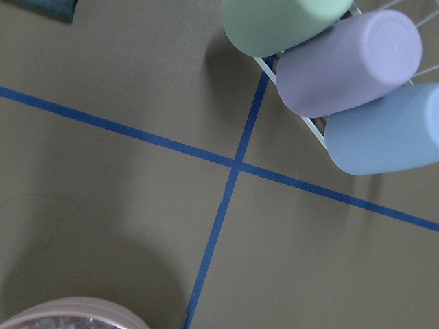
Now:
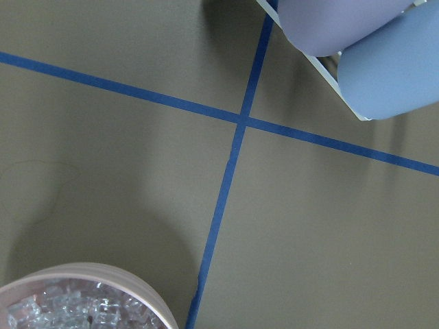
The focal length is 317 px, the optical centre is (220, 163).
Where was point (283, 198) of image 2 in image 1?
[270, 238]
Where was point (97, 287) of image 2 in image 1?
[90, 321]
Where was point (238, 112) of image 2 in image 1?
[232, 157]
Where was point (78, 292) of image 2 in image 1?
[72, 325]
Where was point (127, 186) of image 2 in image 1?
[124, 222]
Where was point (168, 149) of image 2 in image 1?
[165, 189]
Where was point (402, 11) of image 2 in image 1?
[386, 94]
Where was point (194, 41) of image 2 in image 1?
[196, 91]
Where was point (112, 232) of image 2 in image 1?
[107, 265]
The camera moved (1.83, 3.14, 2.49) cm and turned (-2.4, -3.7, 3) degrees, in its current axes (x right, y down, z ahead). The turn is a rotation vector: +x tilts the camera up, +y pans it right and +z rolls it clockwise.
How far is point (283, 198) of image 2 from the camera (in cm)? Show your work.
In image 1: (270, 238)
Lens distortion: small
Without the rotation = (270, 238) rotated by (2.4, 3.7, -3) degrees = (294, 222)
Disparity in y = 222 - 198 = 24 px
Pixels from centre = 222 - 163 = 59 px
Depth = (focal length * move down - pixels from centre * move ahead) / disparity = (317 * 3.14 - 59 * 2.49) / 24 = (995.38 - 146.91) / 24 = 848.47 / 24 = 35.4 cm
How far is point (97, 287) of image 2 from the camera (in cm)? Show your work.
In image 1: (90, 321)
Lens distortion: small
Without the rotation = (90, 321) rotated by (2.4, 3.7, -3) degrees = (123, 307)
Disparity in x = 123 - 97 = 26 px
Pixels from centre = 123 - 220 = -97 px
Depth = (focal length * move right - pixels from centre * move ahead) / disparity = (317 * 1.83 - (-97) * 2.49) / 26 = (580.11 - (-241.53)) / 26 = 821.64 / 26 = 31.6 cm
